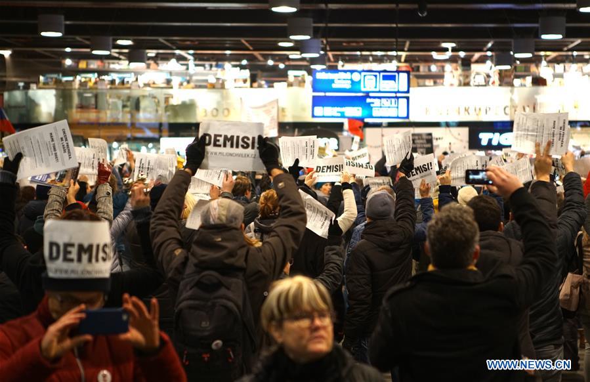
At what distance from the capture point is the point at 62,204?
5.12 meters

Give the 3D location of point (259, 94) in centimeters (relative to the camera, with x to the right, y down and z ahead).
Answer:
(-93, -252, 2105)

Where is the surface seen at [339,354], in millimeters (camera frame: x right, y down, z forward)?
(138, 503, 2477)

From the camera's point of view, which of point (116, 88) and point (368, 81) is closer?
point (368, 81)

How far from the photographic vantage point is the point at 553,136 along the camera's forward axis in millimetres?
6203

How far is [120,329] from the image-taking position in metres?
2.36

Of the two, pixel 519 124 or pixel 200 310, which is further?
pixel 519 124

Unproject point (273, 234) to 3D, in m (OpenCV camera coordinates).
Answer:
(-0.10, 0.22, 4.00)

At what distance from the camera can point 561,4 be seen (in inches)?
637

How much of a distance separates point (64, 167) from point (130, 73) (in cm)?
1668

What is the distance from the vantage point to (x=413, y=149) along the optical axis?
49.3ft

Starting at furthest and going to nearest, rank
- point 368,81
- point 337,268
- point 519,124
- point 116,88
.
point 116,88, point 368,81, point 519,124, point 337,268

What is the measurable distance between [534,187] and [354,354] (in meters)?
1.94

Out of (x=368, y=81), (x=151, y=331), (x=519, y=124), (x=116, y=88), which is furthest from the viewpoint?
(x=116, y=88)

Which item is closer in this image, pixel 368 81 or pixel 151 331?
pixel 151 331

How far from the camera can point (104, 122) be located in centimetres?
2106

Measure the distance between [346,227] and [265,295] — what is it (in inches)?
97.0

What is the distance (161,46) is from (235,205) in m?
19.8

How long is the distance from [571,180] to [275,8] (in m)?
8.11

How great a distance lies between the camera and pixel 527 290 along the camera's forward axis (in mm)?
3057

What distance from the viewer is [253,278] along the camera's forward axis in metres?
3.73

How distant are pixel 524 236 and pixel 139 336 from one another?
1.64 metres

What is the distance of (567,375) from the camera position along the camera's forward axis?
24.6ft
